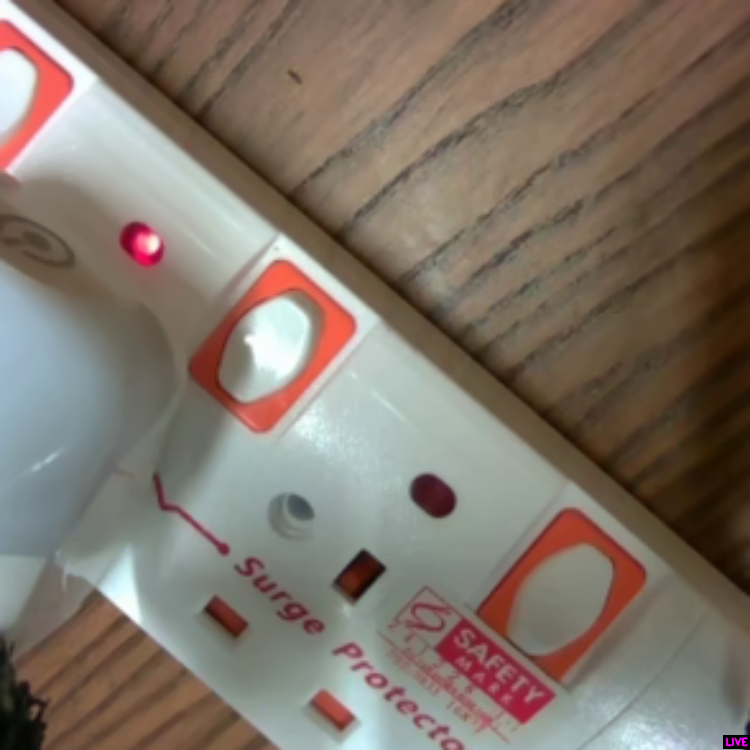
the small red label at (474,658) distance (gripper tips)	1.7 cm
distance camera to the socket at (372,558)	10.9 cm
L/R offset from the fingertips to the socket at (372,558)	0.5 cm to the left
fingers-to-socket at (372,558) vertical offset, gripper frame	0.7 cm up
